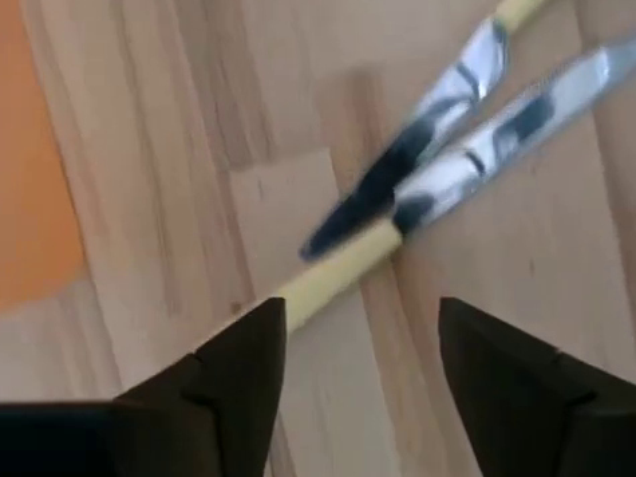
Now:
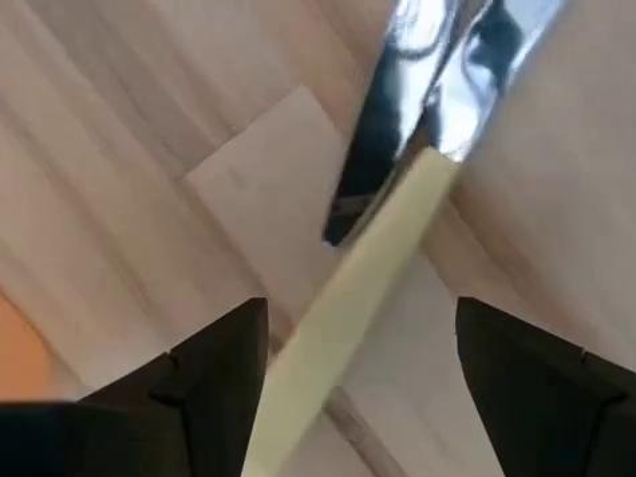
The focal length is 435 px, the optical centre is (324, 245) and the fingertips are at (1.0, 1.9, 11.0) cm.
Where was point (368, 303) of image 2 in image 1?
[309, 308]
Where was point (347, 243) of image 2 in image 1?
[312, 263]
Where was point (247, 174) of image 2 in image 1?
[268, 193]
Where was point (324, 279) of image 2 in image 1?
[286, 280]
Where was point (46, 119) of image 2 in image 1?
[157, 104]
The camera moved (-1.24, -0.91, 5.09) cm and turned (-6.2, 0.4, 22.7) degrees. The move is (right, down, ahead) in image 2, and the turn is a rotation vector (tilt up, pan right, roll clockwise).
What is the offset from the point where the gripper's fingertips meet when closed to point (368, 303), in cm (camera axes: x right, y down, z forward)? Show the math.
Match in image 1: (309, 308)
Lens distortion: small
Corrected for the turn = (309, 308) rotated by (6.2, -0.4, -22.7) degrees = (322, 263)
Parallax in x = 322 - 368 = -46 px
Pixels from centre = 322 - 324 = -2 px
Depth = (focal length * move right - pixels from centre * move ahead) / parallax = (435 * (-1.24) - (-2) * 5.09) / (-46) = (-539.4 - (-10.18)) / (-46) = -529.22 / (-46) = 11.5 cm
Right of the camera = (x - centre x) * depth / focal length = (368 - 324) * 11.5 / 435 = 1.2 cm
Down from the camera = (y - centre y) * depth / focal length = (303 - 245) * 11.5 / 435 = 1.5 cm
Offset = (right, down, depth) - fingertips = (1.2, 1.5, 11.5) - (1.0, 1.9, 11.0) = (0.2, -0.4, 0.5) cm
Would the fingertips close on that exact spot? maybe
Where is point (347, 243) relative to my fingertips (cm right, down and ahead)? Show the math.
Match in image 1: (312, 263)
Lens distortion: small
Corrected for the turn = (312, 263) rotated by (6.2, -0.4, -22.7) degrees = (308, 221)
Parallax in x = 308 - 347 = -39 px
Pixels from centre = 308 - 324 = -16 px
Depth = (focal length * move right - pixels from centre * move ahead) / parallax = (435 * (-1.24) - (-16) * 5.09) / (-39) = (-539.4 - (-81.44)) / (-39) = -457.96 / (-39) = 11.7 cm
Right of the camera = (x - centre x) * depth / focal length = (347 - 324) * 11.7 / 435 = 0.6 cm
Down from the camera = (y - centre y) * depth / focal length = (243 - 245) * 11.7 / 435 = -0.1 cm
Offset = (right, down, depth) - fingertips = (0.6, -0.1, 11.7) - (1.0, 1.9, 11.0) = (-0.4, -2.0, 0.7) cm
Would the fingertips close on that exact spot? maybe
